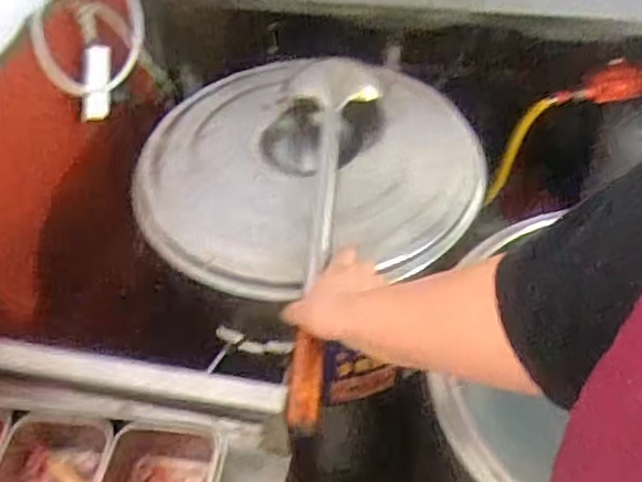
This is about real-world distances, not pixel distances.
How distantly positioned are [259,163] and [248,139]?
37 millimetres

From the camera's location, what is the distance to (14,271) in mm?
1040

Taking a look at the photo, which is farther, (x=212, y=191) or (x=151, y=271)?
(x=151, y=271)

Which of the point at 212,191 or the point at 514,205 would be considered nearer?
the point at 212,191

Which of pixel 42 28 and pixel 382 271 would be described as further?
pixel 42 28

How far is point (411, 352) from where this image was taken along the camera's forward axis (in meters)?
0.583

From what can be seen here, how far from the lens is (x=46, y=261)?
3.477 ft

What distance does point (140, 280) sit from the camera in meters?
1.133

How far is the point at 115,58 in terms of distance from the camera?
1068 mm

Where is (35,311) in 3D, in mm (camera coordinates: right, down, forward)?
(-414, 102, 1079)

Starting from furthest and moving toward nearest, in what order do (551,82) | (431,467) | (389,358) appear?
(551,82)
(431,467)
(389,358)

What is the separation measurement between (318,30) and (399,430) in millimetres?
709

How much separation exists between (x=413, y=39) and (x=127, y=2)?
1.716 feet

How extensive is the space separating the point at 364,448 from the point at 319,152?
0.575 metres

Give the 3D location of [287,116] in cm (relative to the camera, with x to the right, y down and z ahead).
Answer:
(-4.3, -16.2, 96.3)

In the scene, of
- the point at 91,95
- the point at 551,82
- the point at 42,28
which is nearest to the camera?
the point at 42,28

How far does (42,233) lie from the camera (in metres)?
1.053

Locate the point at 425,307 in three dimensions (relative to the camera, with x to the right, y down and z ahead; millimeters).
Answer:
(82, 52, 573)

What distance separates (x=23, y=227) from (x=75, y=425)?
1.239 ft

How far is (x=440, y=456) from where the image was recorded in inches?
52.36

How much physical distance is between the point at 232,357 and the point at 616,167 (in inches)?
36.02

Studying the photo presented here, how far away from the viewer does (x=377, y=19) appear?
4.227ft

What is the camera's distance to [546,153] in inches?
55.66
